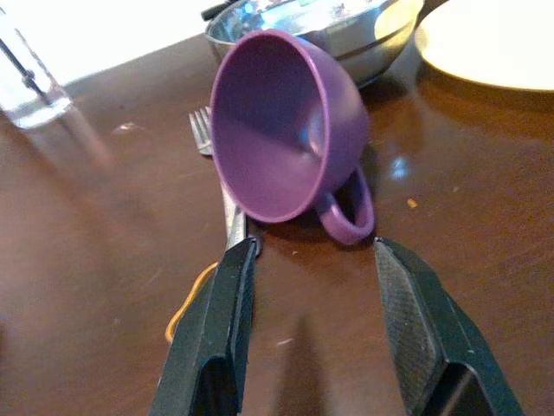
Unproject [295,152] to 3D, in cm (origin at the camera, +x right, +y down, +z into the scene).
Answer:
(1.2, -3.4, 22.9)

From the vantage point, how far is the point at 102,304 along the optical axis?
0.210 m

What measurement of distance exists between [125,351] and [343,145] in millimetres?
152

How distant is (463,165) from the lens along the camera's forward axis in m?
0.207

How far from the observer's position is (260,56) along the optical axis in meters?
0.194

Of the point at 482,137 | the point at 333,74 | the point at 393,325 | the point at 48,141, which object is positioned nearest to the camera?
the point at 393,325

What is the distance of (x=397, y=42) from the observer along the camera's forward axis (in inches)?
10.00

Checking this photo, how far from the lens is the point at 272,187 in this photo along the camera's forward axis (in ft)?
0.703

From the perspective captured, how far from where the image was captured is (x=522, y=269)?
152 millimetres

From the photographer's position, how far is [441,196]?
0.193 meters

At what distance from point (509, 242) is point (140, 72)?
1.852 feet

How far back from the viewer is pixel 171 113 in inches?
15.68

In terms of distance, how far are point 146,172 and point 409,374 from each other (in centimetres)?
28.5

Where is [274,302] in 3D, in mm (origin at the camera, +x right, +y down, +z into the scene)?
(-1, 49, 174)

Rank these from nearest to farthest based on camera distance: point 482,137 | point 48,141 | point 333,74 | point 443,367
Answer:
1. point 443,367
2. point 333,74
3. point 482,137
4. point 48,141

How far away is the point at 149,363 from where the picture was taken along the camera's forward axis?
0.172m

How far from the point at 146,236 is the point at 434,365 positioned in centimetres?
21.4

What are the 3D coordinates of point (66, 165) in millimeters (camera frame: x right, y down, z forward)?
(-232, -43, 383)

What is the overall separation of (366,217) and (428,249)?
3.4 cm

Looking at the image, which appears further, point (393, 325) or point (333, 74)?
point (333, 74)

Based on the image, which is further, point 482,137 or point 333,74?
point 482,137

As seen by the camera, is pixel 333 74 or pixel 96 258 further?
pixel 96 258

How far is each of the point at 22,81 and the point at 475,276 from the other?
567mm
